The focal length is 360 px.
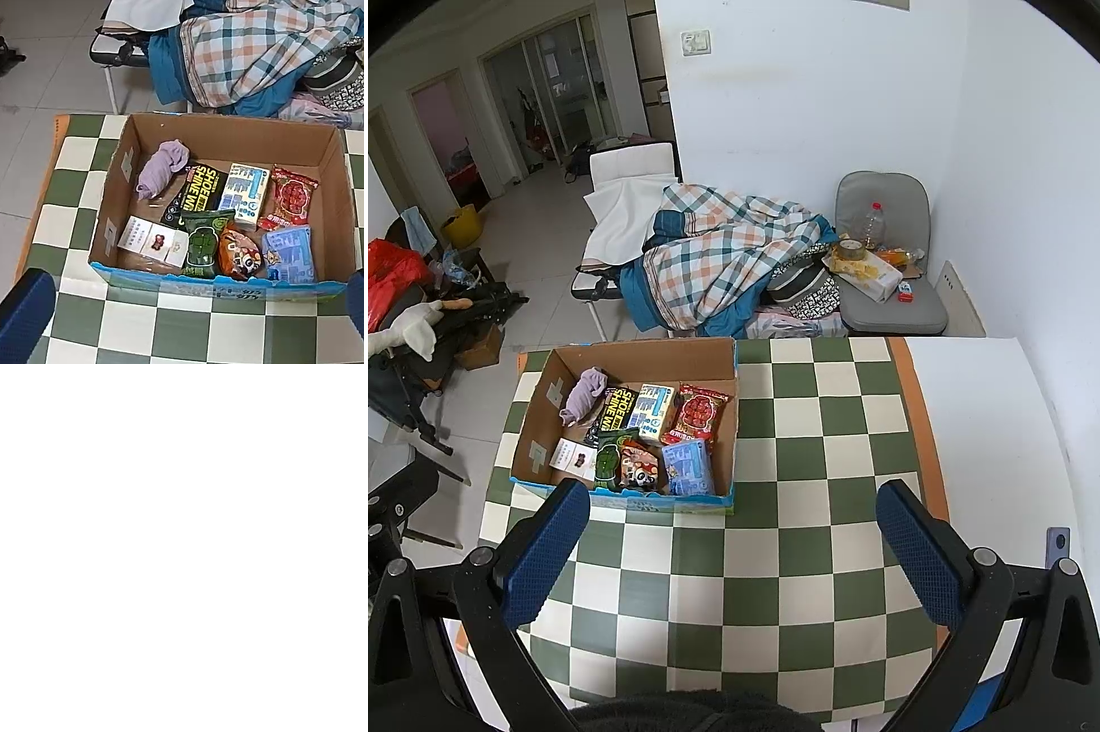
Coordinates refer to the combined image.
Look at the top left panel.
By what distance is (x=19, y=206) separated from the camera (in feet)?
4.620

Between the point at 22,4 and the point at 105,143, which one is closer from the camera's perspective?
the point at 105,143

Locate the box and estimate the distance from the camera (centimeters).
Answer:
(226,134), 55.4 centimeters

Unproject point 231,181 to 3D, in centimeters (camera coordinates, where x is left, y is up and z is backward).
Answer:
(-7.5, 0.1, -54.0)

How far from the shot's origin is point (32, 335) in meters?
0.093

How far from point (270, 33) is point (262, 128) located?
0.641m

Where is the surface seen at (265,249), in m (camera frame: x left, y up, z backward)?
(-0.118, -0.097, -0.491)

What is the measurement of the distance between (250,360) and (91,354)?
0.739 ft

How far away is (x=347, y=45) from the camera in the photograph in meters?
1.044

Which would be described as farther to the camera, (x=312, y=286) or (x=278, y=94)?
(x=278, y=94)

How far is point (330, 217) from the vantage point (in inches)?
19.82

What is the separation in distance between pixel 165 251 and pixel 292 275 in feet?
0.607

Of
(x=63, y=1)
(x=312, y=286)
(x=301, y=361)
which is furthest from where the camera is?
(x=63, y=1)

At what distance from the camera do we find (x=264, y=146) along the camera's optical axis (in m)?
0.562

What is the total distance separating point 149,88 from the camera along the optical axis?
169.9 centimetres

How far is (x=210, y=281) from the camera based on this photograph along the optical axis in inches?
15.55

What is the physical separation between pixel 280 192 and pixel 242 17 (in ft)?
2.469

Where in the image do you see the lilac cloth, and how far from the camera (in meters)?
[163, 167], 0.557 meters

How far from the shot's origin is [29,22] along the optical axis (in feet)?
6.980
